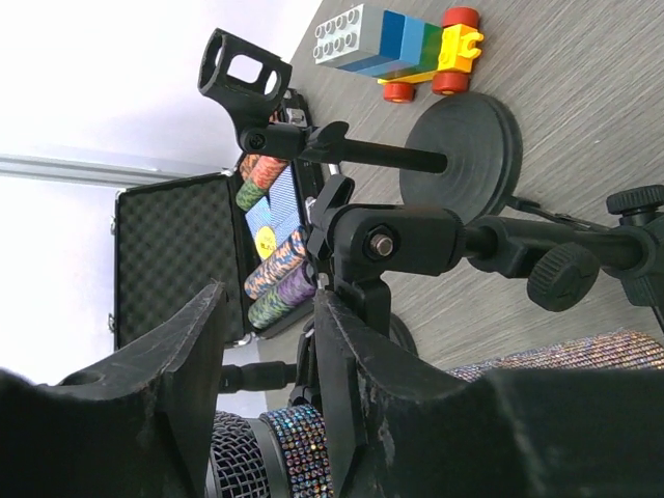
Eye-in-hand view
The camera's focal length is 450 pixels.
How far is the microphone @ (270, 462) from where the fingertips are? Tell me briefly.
From the fingertips, the distance to the microphone @ (270, 462) comes to 0.054 meters.
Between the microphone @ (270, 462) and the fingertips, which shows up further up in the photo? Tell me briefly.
The fingertips are further up in the photo.
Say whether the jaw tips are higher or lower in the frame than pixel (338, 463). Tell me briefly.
The jaw tips are higher in the frame.
